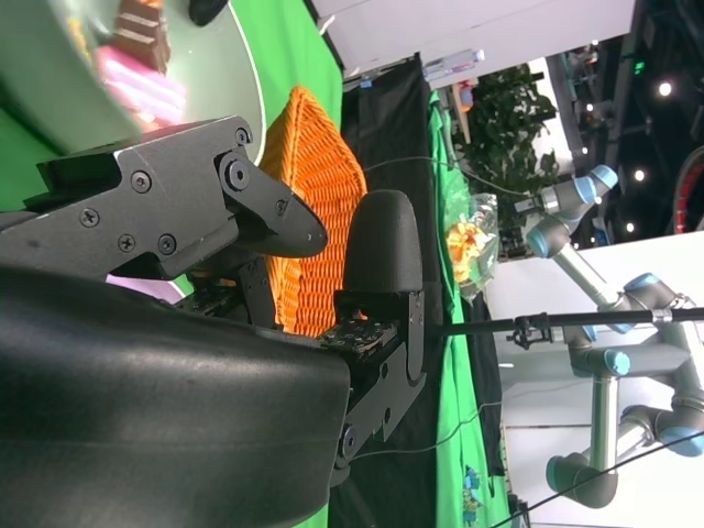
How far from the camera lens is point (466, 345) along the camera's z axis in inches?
44.43

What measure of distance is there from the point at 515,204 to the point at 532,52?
2.065 metres

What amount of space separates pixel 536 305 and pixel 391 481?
1.394 meters

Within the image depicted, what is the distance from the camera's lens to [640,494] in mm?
1650

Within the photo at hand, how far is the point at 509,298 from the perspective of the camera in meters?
2.052

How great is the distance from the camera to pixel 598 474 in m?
1.240

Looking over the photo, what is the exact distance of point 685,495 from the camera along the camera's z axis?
5.253 feet

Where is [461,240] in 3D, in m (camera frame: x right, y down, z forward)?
(0.269, -0.058, 1.106)

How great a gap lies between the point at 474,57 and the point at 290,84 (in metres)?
0.855

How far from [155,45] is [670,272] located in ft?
6.925

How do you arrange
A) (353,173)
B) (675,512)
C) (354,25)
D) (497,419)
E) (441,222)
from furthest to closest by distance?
(354,25)
(675,512)
(497,419)
(441,222)
(353,173)

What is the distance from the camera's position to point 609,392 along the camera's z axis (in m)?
1.322

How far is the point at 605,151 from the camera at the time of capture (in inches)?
227.76

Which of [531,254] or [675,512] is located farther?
[531,254]

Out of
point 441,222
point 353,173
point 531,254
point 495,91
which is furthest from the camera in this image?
point 495,91

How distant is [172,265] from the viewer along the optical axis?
0.316 feet

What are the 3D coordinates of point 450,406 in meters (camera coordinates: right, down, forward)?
(0.202, 0.312, 0.926)

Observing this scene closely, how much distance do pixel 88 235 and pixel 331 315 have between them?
1.435 ft

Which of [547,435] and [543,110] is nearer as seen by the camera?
[547,435]

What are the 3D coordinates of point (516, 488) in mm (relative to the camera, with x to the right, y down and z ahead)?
(676, 960, 1797)

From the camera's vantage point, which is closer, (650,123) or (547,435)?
(547,435)

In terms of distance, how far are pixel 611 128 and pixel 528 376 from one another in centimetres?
545.2

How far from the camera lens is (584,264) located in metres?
1.603
